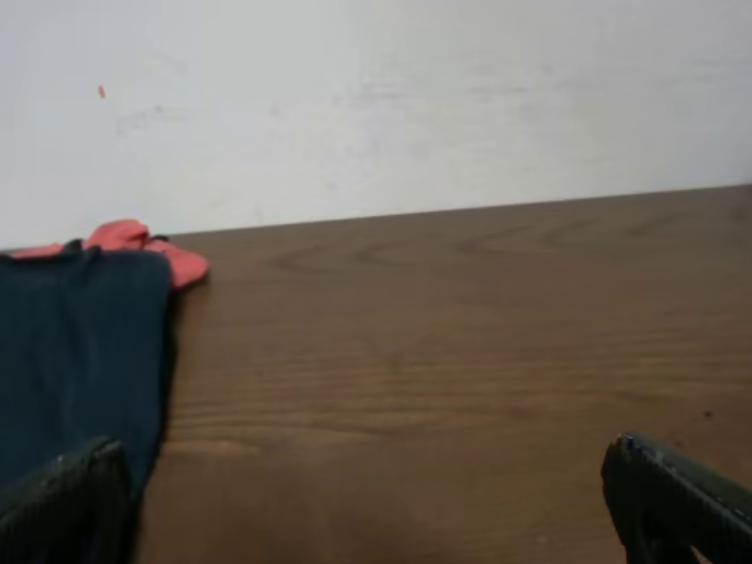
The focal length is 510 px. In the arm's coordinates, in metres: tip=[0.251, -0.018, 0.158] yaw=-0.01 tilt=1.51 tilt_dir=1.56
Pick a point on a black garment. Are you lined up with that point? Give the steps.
Black garment: pixel (13, 343)
Where the gripper would land if lowered vertically: below the image
Gap right in the image ≈ -0.265 m
Gap up in the image ≈ 0.236 m
Image right, in the arm's axes = (cos(yaw), sin(yaw)) = (cos(-0.01), sin(-0.01)) = (1.000, -0.010)
Image up, in the arm's axes = (-sin(yaw), cos(yaw)) = (0.010, 1.000)
Move = gap right * image right + gap up * image up = -0.265 * (1.000, -0.010) + 0.236 * (0.010, 1.000) = (-0.263, 0.239) m
Goal = tip + move = (0.251, -0.018) + (-0.263, 0.239) = (-0.012, 0.221) m
Length of the move = sqrt((-0.263)^2 + 0.239^2) = 0.355 m
Lined up (within 0.02 m)? 0.355 >= 0.02, so no
